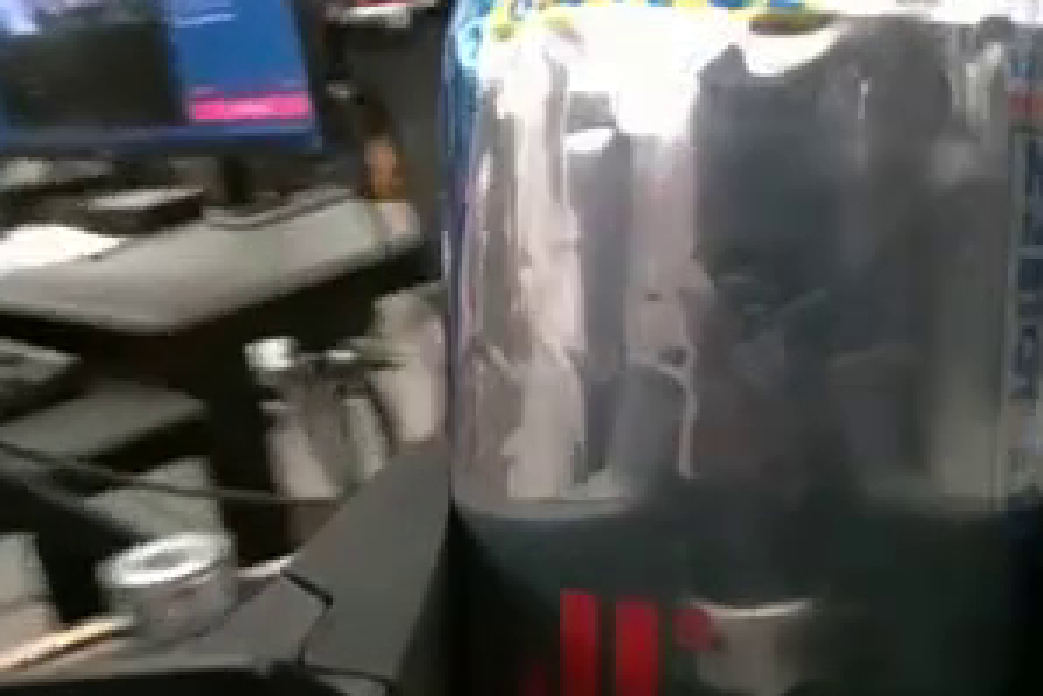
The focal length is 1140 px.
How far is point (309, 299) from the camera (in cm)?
109.3
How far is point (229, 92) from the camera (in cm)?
107.2
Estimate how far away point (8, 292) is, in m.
1.154
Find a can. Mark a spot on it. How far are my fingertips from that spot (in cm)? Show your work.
Where the fingertips would meet: at (741, 495), depth ~ 10.9 cm
Can: at (761, 71), depth ~ 7.7 cm
Ahead = object depth - fingertip depth = 7.7 - 10.9 = -3.2 cm
Right of the fingertips ~ -0.2 cm
Down from the fingertips ~ -3.4 cm
Distance = sqrt(ahead**2 + right**2 + down**2) = sqrt((-3.2)**2 + (-0.2)**2 + (-3.4)**2) = 4.7 cm
